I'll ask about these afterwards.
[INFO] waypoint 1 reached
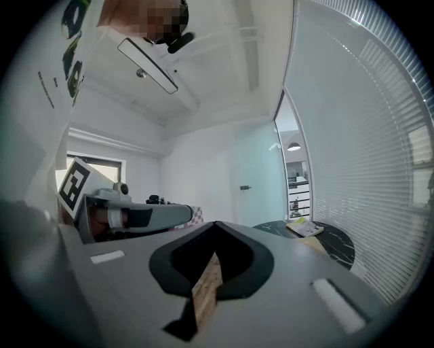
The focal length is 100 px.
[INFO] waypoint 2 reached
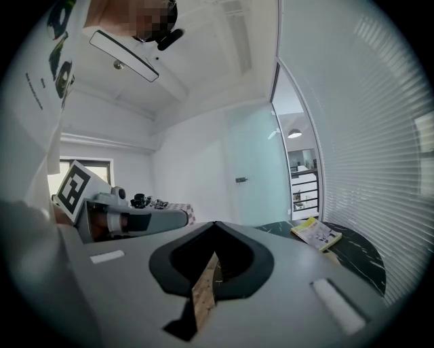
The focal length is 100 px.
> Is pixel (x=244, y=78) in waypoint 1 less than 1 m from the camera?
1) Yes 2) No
2
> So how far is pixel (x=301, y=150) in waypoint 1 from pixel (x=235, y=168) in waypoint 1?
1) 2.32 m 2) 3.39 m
1
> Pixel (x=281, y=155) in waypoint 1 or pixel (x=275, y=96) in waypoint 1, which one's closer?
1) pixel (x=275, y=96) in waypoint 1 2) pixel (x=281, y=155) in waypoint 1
1
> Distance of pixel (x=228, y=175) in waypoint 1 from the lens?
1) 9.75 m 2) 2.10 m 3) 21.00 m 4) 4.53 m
2
